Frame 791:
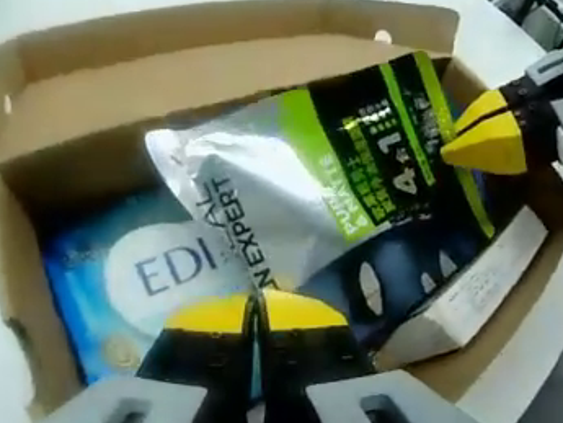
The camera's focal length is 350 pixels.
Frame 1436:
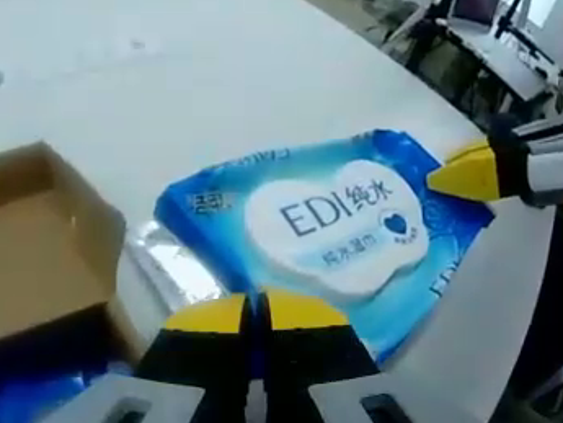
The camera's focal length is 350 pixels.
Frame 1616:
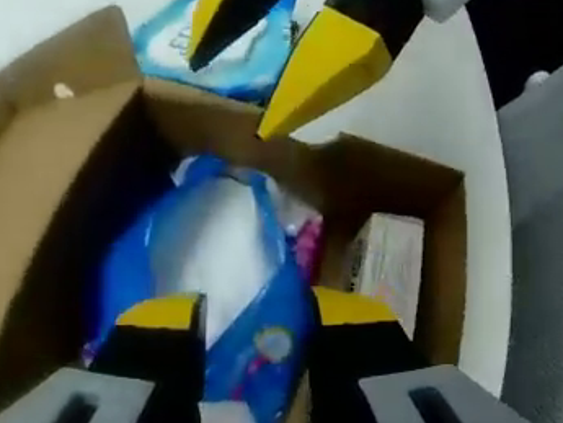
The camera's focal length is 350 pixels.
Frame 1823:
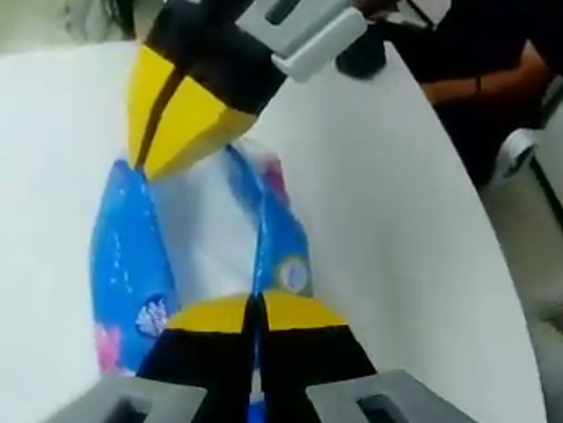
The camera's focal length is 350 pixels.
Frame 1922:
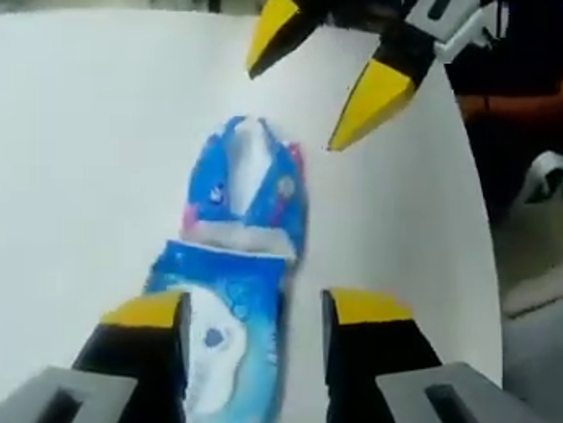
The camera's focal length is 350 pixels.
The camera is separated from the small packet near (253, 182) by 0.277 m.
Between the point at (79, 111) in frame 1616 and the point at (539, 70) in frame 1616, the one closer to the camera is the point at (79, 111) in frame 1616.
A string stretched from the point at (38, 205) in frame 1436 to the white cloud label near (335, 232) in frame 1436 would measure 0.206 m.
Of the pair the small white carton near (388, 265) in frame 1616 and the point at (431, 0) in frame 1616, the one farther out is the small white carton near (388, 265) in frame 1616.
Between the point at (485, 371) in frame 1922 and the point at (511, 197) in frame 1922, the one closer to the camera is the point at (485, 371) in frame 1922.
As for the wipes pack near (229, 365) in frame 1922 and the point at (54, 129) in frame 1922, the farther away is the point at (54, 129) in frame 1922.
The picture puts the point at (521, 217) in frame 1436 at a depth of 0.442 m.
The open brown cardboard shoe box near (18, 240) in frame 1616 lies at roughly 0.104 m from the camera.
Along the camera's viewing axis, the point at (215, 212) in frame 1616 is 0.156 m out.
